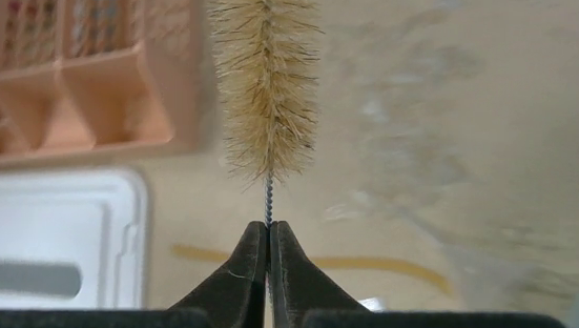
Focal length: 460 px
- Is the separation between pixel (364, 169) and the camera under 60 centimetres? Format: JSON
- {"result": true}
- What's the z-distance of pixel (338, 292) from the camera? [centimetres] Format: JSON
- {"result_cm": 8.9}
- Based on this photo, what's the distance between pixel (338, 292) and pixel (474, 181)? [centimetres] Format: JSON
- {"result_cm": 28.7}
